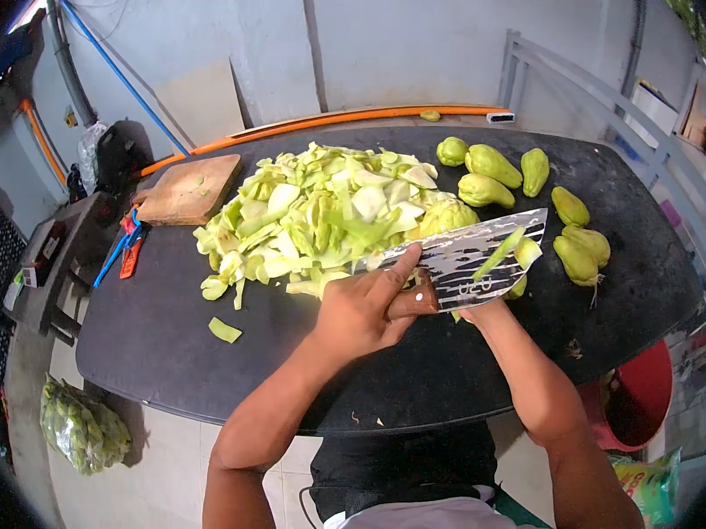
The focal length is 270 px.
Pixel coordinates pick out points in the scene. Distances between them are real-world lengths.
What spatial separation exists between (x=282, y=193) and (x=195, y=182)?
30.4 centimetres

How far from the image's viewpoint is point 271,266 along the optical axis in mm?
456

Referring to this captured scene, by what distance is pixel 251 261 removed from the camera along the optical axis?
18.04 inches

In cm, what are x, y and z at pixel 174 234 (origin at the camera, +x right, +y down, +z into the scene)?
(-43.7, -6.7, 55.8)

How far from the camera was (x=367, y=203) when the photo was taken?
17.88 inches

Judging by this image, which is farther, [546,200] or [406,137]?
[406,137]

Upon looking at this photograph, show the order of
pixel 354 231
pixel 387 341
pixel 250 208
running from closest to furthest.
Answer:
pixel 387 341, pixel 354 231, pixel 250 208

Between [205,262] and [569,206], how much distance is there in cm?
76.5

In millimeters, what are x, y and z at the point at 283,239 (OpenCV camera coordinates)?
(-118, -41, 454)

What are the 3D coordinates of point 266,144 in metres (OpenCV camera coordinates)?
(-0.274, -0.373, 0.763)

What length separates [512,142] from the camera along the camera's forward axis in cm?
65.3

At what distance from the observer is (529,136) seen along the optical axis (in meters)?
0.673

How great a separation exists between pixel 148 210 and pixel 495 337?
2.698 feet

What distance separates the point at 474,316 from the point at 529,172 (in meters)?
0.424

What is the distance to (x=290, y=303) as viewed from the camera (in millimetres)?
431

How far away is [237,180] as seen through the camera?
2.120 ft

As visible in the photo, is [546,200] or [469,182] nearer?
[469,182]

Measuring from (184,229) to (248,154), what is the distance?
311mm

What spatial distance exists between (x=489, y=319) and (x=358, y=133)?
0.650 meters

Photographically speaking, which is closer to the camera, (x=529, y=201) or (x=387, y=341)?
(x=387, y=341)

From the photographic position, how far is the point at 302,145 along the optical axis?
70.8 cm

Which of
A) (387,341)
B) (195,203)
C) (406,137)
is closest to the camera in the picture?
(387,341)

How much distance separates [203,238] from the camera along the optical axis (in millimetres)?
486
